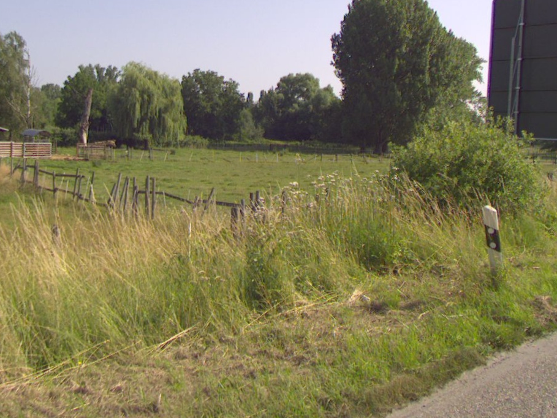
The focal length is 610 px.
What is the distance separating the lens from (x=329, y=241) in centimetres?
788

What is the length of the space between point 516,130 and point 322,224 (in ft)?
21.3

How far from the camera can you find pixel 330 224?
327 inches

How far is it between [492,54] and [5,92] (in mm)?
66247

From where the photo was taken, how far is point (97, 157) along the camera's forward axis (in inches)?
2095

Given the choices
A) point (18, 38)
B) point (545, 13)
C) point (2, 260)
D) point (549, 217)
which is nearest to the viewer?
point (2, 260)

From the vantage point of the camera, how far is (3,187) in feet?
85.3

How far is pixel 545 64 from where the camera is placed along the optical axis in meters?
15.5

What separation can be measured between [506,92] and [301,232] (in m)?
10.6

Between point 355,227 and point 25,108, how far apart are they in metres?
72.2

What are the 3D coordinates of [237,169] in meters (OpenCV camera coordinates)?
(-4.09, -3.73, 59.30)

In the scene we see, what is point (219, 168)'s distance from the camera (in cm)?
5699

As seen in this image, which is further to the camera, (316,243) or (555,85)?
(555,85)

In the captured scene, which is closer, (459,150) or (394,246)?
(394,246)

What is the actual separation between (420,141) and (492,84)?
454 cm

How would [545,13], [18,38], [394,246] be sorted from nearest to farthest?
[394,246] → [545,13] → [18,38]

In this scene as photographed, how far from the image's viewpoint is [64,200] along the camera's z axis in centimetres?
2432

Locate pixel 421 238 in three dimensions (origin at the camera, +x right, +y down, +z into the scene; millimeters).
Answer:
(1964, 374, 9081)

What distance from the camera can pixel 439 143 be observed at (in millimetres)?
11511

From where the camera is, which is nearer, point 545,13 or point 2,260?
point 2,260

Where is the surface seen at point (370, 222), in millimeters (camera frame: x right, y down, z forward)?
(1243, 158, 8932)

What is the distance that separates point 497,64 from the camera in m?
16.1

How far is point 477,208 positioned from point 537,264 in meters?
2.31
